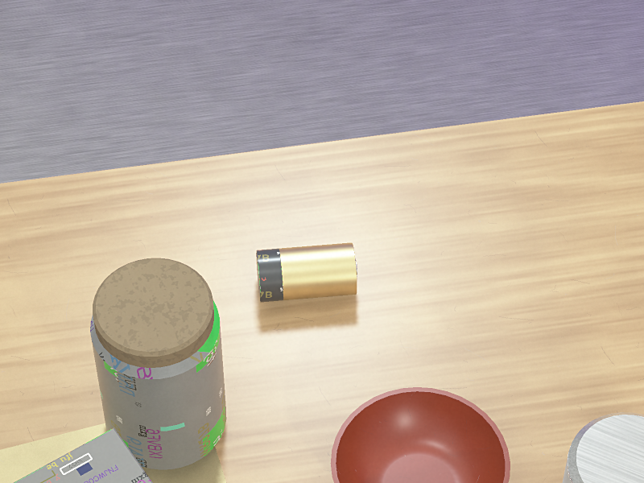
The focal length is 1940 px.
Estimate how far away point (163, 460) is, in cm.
113.6
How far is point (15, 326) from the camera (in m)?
1.21
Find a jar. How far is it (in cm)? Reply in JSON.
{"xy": [159, 361], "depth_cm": 105.8}
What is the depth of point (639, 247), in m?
1.25
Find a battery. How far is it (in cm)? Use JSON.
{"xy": [307, 272], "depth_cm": 120.3}
